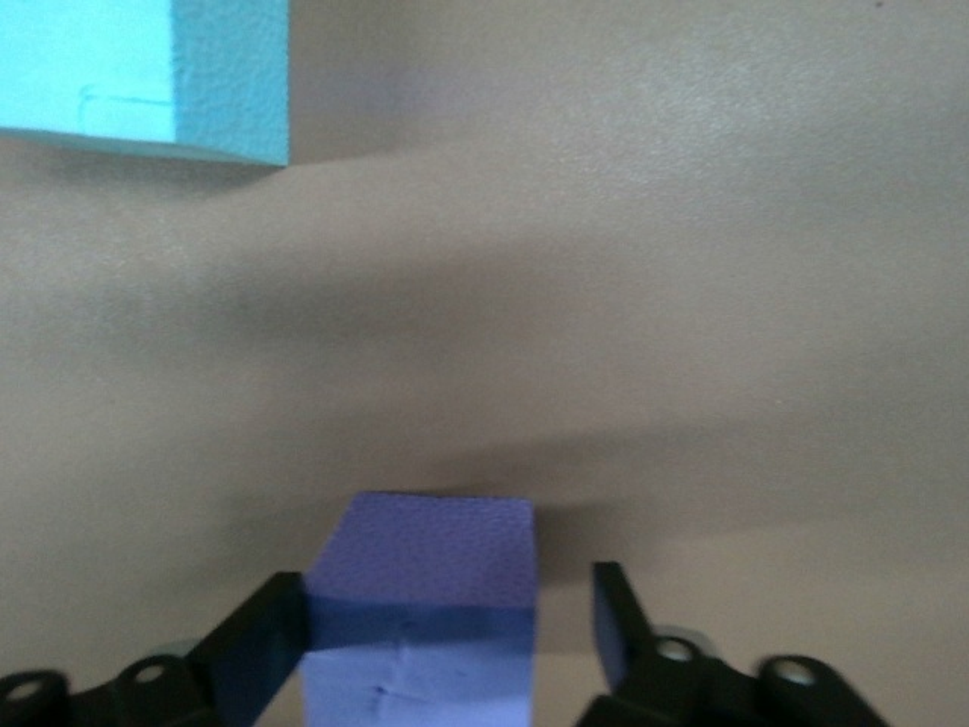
Centering the claw on the light blue block at (183, 79) means moving it 5.1 cm to the left and 12.2 cm up.
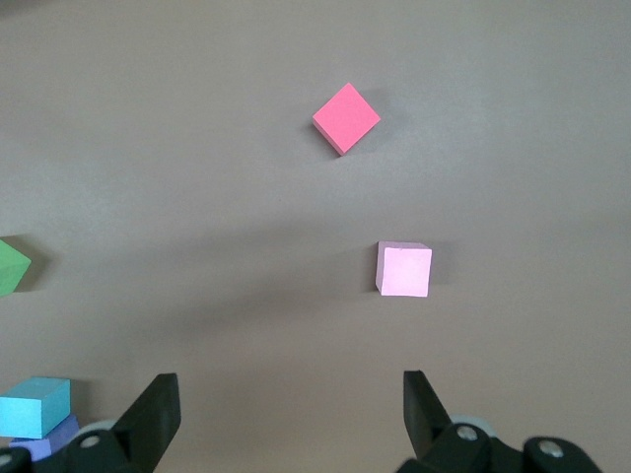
Centering the claw on the pink block at (347, 117) means moving it 5.0 cm to the right and 16.9 cm up.
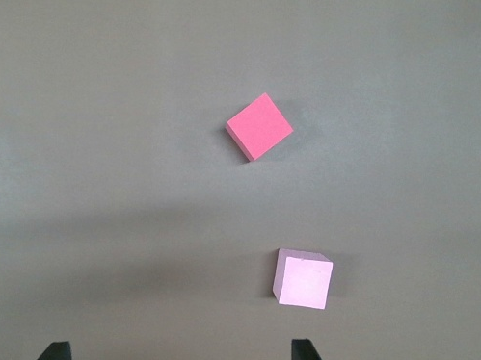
Centering the claw on the pink block at (259, 126) means moving it 7.8 cm to the right and 12.7 cm up.
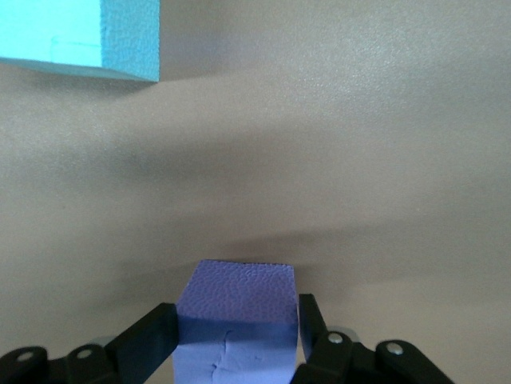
Centering the claw on the light blue block at (82, 38) means moving it 5.4 cm to the left and 12.2 cm up.
